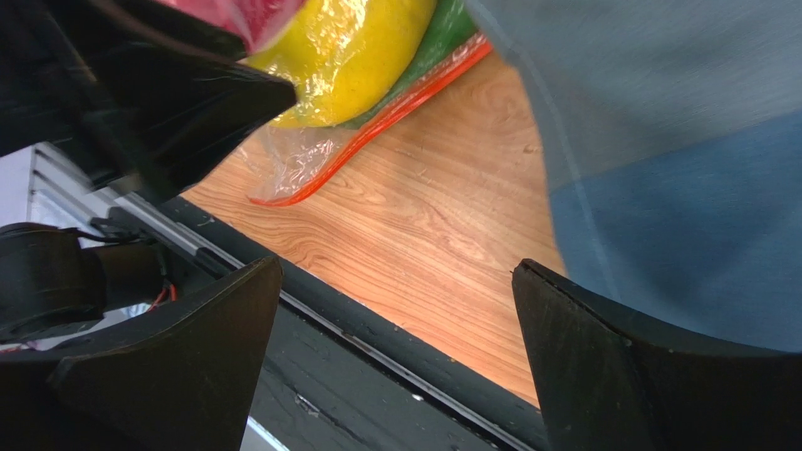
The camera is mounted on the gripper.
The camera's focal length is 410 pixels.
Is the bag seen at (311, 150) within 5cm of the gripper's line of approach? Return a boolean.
false

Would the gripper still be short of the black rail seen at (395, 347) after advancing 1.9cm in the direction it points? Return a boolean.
true

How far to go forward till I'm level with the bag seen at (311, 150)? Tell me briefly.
16cm from the fingertips.

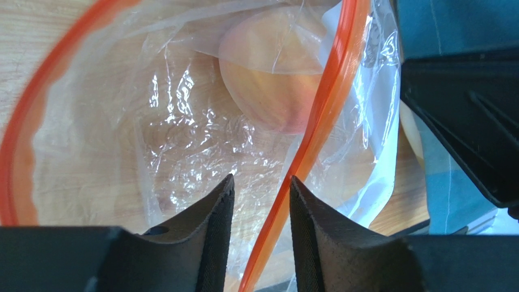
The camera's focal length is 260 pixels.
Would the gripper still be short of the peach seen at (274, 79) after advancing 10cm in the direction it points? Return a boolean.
false

